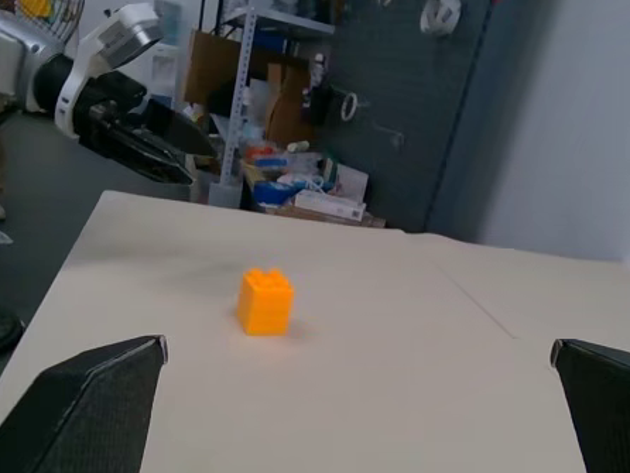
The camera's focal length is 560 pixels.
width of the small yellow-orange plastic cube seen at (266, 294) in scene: 40 mm
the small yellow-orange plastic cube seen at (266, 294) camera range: 396 mm
